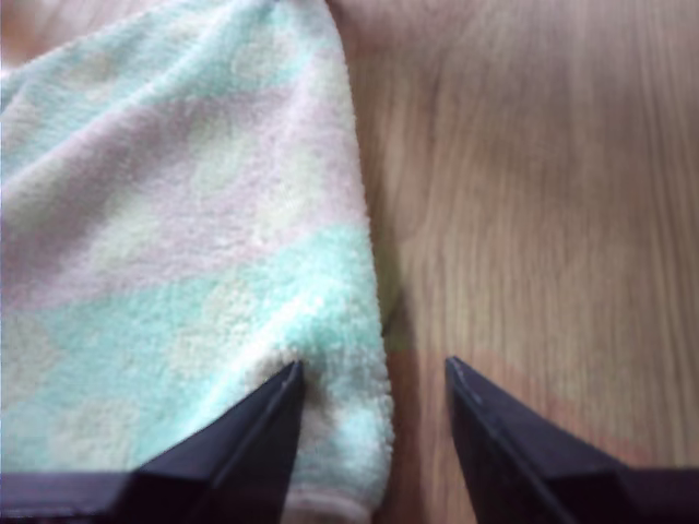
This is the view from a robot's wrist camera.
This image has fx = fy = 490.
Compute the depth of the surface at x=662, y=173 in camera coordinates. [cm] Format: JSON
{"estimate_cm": 14.4}
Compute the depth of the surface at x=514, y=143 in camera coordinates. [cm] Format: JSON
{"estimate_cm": 16.4}
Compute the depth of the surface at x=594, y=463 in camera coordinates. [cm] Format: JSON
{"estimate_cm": 8.0}
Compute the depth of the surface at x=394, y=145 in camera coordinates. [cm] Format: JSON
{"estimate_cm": 18.0}
